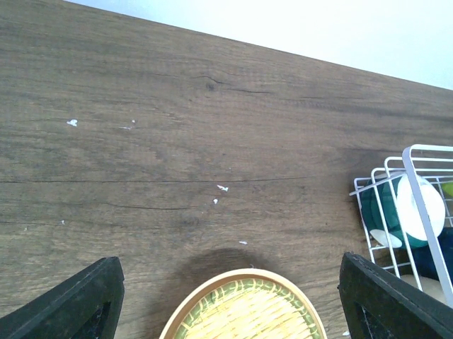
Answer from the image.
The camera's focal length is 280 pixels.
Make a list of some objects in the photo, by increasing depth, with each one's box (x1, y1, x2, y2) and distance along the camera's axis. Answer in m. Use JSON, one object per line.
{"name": "round woven basket", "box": [160, 268, 326, 339], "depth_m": 0.295}
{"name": "green and white ball", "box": [360, 174, 445, 248], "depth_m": 0.357}
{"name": "white wire basket", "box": [350, 144, 453, 308], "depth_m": 0.536}

